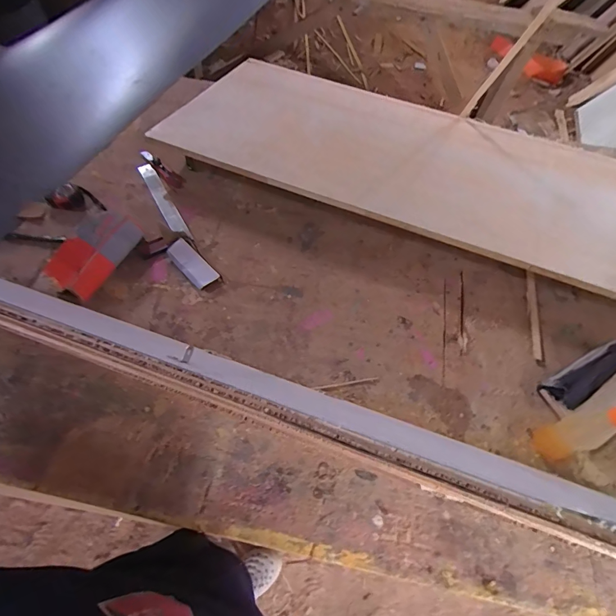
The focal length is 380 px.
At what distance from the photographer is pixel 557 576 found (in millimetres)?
614

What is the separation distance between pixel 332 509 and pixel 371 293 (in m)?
0.452

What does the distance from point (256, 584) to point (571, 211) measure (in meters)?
1.476

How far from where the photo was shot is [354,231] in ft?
3.110

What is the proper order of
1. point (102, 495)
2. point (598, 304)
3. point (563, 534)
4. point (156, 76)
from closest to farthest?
point (563, 534), point (102, 495), point (598, 304), point (156, 76)

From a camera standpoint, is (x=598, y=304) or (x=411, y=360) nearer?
(x=411, y=360)

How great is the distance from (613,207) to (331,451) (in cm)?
114.7

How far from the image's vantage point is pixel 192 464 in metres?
0.673

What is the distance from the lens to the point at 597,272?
2.774 feet

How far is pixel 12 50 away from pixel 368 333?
65.71 inches

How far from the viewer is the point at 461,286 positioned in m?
0.890

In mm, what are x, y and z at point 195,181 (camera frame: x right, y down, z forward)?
(-315, -355, 1057)

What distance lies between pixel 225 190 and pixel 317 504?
0.786 metres

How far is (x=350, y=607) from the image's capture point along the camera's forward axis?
1286 millimetres

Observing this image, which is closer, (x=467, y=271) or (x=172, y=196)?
(x=467, y=271)

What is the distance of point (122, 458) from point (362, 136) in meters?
0.934

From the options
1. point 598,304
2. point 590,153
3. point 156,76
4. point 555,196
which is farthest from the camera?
point 156,76

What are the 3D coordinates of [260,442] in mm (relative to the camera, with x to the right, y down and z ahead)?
(-88, 249, 698)

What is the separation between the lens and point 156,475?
667 millimetres

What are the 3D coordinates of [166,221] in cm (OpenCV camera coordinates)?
(-36.3, -22.2, 96.5)

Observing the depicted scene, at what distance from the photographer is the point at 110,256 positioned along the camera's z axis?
901 mm

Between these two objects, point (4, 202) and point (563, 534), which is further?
point (4, 202)

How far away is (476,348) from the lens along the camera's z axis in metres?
0.806
